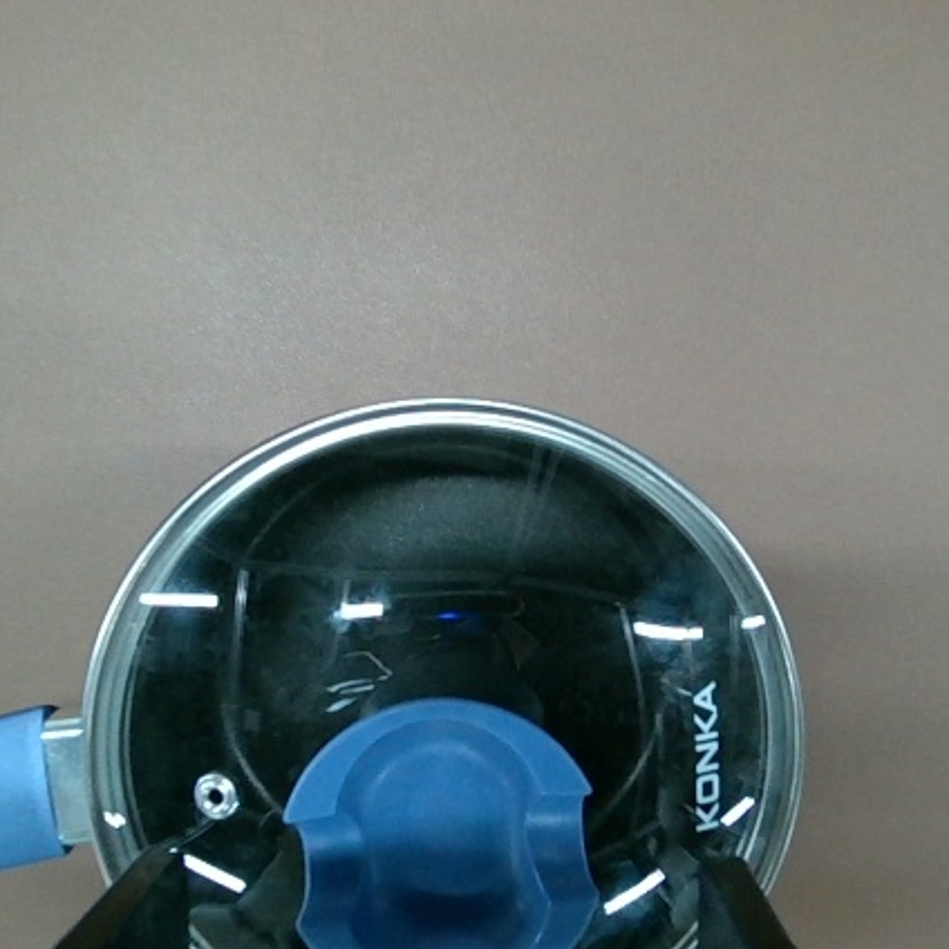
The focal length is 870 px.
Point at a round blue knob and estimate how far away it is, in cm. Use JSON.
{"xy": [437, 815], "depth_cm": 16.5}
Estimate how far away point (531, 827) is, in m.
0.162
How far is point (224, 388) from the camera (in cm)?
27.8
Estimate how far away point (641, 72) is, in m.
0.276
